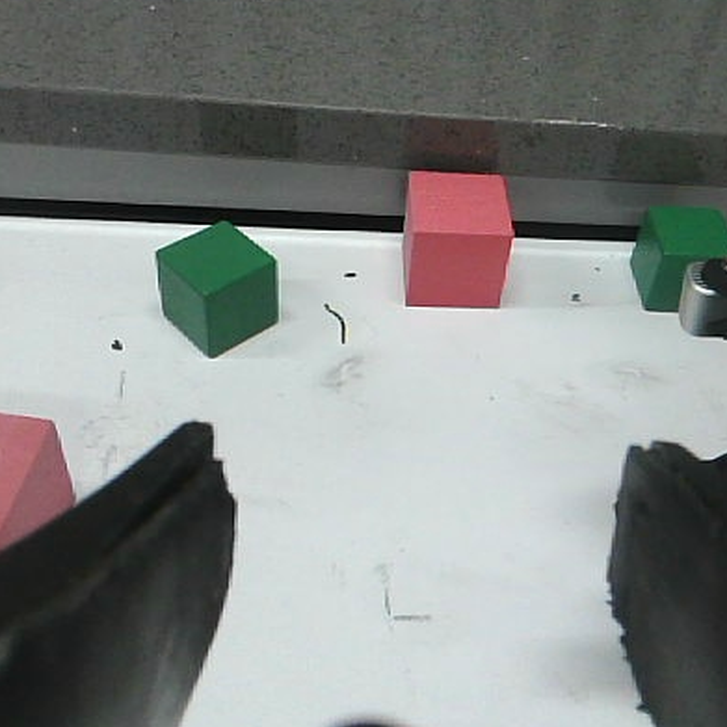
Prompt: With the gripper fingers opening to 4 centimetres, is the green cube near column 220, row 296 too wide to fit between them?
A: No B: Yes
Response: B: Yes

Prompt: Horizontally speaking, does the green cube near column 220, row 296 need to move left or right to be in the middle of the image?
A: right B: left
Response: A: right

